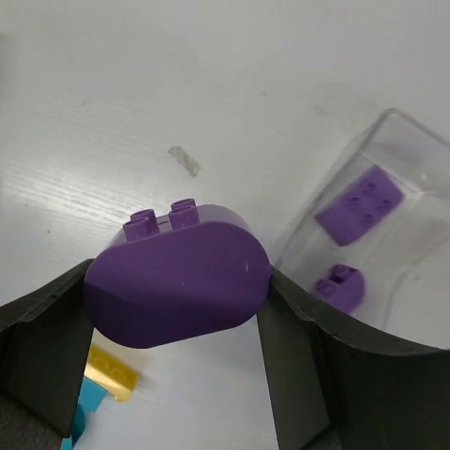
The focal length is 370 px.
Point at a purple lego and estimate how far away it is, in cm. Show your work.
Pixel: (365, 203)
Opposite edges: (329, 234), (391, 181)
Size in pixels = sqrt((391 - 329)**2 + (234 - 181)**2) = 82 px
Real size ~ 5.8 cm
Distance from the camera = focal length * real size / size in pixels = 370 * 5.8 / 82 = 26.2 cm
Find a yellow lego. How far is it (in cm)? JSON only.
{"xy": [104, 369], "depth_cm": 27.2}
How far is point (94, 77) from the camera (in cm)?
30.3
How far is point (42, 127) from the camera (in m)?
0.305
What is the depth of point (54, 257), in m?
0.301
